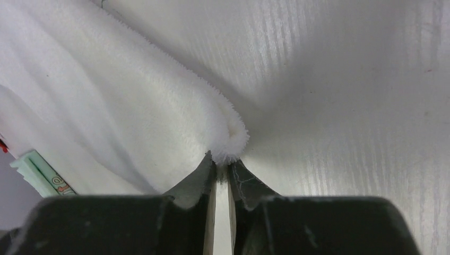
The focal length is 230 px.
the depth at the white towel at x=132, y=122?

193 millimeters

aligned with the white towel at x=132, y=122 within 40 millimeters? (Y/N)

N

